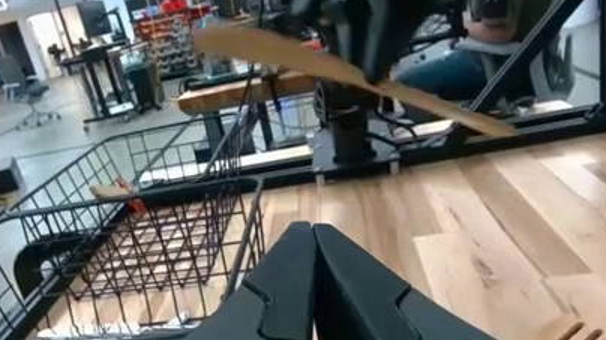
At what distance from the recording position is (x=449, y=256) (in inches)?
19.22

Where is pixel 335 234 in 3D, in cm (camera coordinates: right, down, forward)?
(0.6, 1.3, 10.0)

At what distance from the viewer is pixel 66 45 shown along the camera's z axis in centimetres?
468.9

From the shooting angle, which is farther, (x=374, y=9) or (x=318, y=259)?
(x=374, y=9)

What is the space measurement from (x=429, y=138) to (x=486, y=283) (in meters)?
0.362

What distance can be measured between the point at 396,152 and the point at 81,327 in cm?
47.2

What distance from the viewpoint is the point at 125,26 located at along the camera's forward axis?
4.680 m

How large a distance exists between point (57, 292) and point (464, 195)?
498 mm

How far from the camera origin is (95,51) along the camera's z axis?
184.23 inches

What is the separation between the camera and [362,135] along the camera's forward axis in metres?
0.725

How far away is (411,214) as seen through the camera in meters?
0.583

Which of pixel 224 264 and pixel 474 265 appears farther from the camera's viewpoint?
pixel 224 264

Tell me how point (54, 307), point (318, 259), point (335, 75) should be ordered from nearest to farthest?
point (318, 259) < point (335, 75) < point (54, 307)

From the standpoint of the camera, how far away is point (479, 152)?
0.715m

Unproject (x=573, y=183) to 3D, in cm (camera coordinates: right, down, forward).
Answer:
(31.0, 1.5, 57.8)

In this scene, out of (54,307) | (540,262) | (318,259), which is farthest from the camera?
(54,307)

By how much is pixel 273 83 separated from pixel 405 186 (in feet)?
3.556

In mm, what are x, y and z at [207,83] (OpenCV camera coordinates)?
(-370, -336, 1855)

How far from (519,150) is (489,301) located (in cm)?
34.8

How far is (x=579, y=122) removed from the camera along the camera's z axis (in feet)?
2.304

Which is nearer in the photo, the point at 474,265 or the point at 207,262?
the point at 474,265

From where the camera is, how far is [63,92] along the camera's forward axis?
4.756 meters

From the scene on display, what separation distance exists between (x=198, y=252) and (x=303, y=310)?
21.35 inches
